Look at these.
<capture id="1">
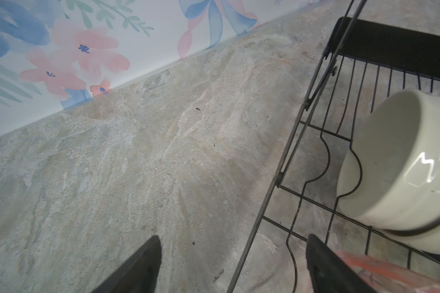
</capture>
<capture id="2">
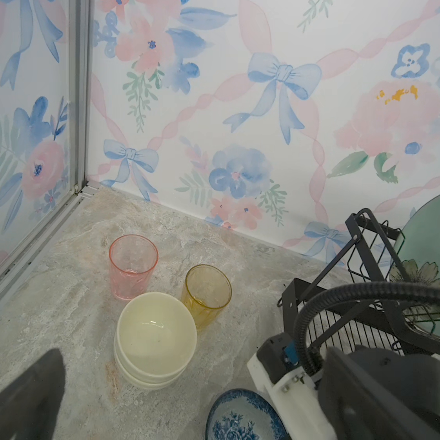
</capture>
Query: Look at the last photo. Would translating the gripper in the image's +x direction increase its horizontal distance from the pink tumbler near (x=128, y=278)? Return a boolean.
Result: true
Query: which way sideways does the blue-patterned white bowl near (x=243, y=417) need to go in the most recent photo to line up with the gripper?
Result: left
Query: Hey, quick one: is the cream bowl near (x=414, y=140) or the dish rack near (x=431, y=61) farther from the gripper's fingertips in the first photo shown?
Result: the dish rack
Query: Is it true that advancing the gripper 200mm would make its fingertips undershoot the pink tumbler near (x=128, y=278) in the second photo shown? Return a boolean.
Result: true
